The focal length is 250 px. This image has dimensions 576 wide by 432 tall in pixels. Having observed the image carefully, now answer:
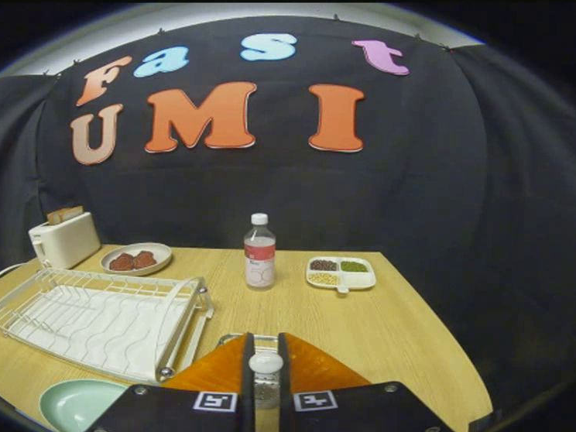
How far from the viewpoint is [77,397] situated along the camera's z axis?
14.7 centimetres

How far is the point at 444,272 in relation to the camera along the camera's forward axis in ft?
2.306

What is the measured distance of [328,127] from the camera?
65.5 centimetres

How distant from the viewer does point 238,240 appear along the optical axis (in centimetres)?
70.5

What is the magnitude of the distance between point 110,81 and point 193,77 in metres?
0.334

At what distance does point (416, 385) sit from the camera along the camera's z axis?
0.250m

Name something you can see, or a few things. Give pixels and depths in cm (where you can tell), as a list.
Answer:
- basket [259, 337]
- divided white tray [341, 272]: 54.7 cm
- white wire dish rack [97, 321]
- wooden table [375, 325]: 39.0 cm
- clear bottle [259, 252]
- pale green plate [77, 406]: 13.1 cm

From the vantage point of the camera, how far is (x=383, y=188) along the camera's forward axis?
0.684 m

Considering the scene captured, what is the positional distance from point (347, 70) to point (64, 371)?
1008mm

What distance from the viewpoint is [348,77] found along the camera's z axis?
621mm

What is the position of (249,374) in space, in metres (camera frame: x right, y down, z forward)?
(-0.014, 0.074, 0.084)

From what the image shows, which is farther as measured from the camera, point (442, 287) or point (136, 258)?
point (442, 287)

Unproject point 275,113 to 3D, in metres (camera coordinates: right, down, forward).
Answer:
(-0.027, -0.323, 0.642)

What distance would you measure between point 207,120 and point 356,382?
28.47 inches

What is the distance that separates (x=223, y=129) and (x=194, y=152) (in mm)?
109

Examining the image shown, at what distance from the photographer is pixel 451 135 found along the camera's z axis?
65.9cm

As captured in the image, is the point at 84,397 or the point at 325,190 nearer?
the point at 84,397

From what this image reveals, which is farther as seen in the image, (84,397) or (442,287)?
(442,287)
